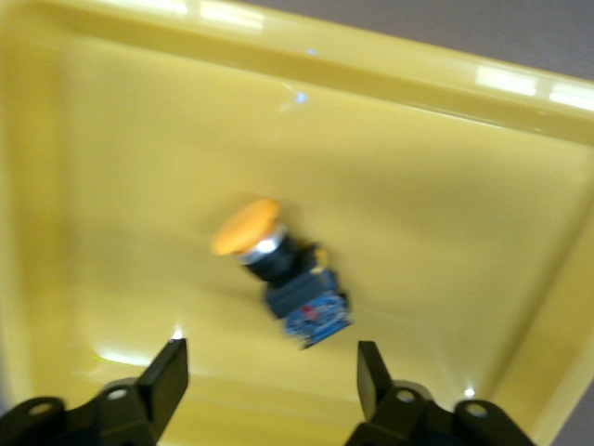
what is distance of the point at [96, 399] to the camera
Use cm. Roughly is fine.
11 centimeters.

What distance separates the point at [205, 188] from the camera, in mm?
197 millimeters.

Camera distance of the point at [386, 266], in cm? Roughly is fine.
21 centimeters.

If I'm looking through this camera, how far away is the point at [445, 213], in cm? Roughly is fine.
20 centimeters.

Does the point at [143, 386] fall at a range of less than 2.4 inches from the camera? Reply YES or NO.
NO.

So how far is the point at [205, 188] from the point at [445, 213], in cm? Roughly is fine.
13 centimeters.

